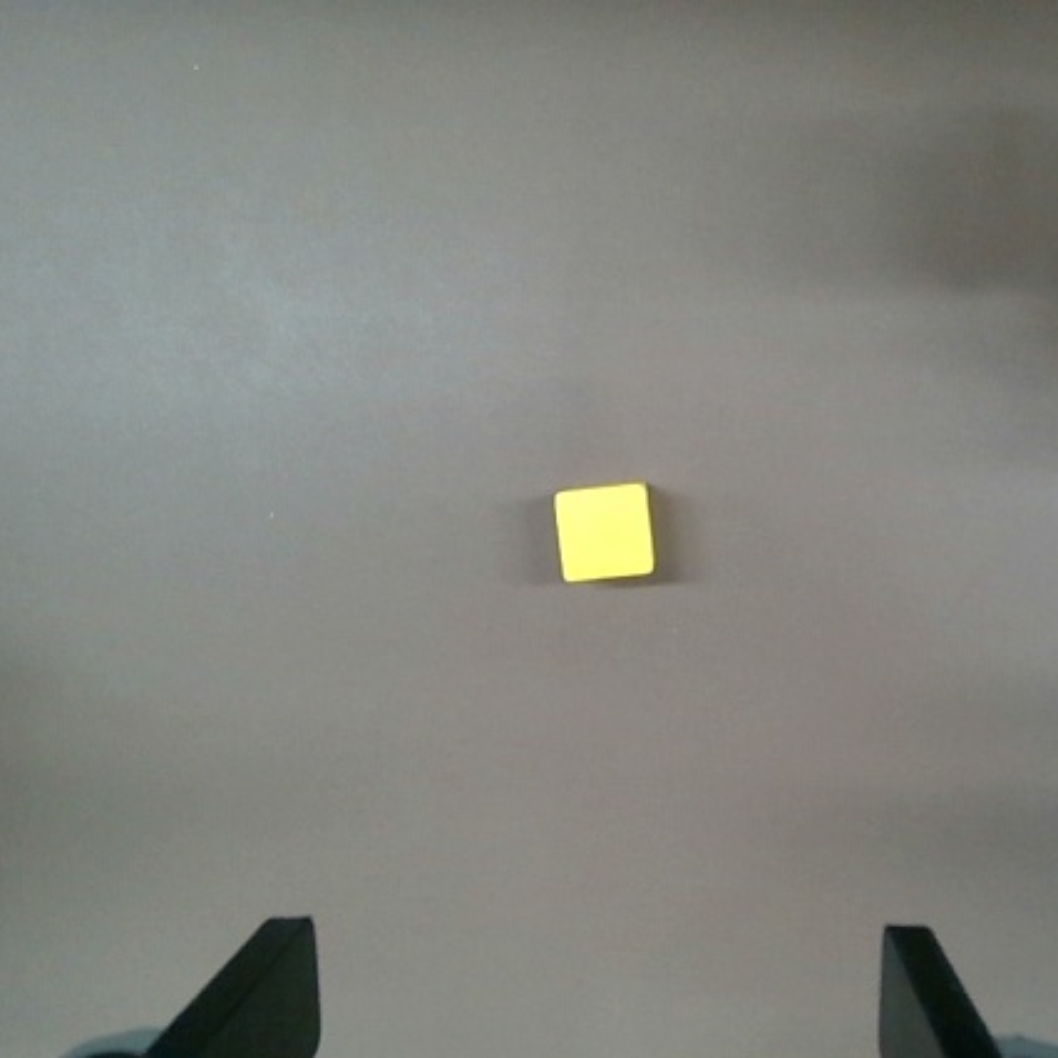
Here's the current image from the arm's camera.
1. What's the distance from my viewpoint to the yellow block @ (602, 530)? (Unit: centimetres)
52.3 centimetres
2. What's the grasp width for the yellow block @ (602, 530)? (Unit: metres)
0.053 metres
